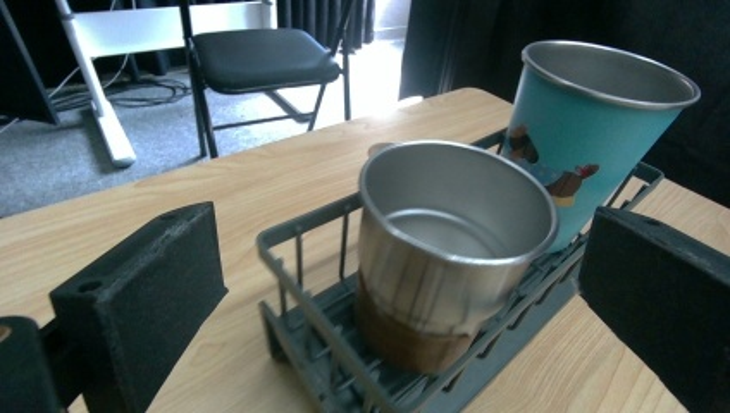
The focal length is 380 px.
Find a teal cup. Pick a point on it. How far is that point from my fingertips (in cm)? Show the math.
Where the fingertips would meet: pixel (397, 231), depth ≈ 11.4 cm
Teal cup: pixel (601, 98), depth ≈ 16.6 cm
Ahead = object depth − fingertip depth = 16.6 − 11.4 = 5.2 cm
Right of the fingertips ≈ 9.6 cm
Down from the fingertips ≈ -5.6 cm
Straight-line distance = √(ahead² + right² + down²) = √(5.2² + 9.6² + (-5.6)²) = 12.3 cm
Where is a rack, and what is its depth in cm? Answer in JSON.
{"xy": [307, 350], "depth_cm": 19.0}
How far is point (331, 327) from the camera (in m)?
0.127
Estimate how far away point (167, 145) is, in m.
1.426
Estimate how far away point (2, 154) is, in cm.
129.4
